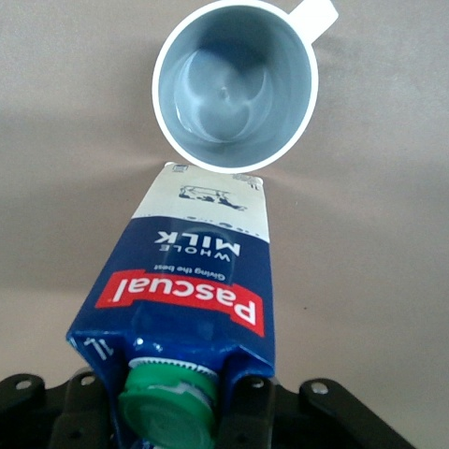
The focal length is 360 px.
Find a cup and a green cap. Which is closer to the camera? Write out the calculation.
Cup: at (235, 85), depth: about 26.0 cm
Green cap: at (168, 402), depth: about 9.9 cm
Depths: 9.9 < 26.0
Closer to the camera: green cap
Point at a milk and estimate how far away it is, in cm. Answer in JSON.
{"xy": [186, 281], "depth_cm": 11.9}
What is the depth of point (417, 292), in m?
0.318
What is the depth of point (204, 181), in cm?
19.9
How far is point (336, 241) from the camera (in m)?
0.303
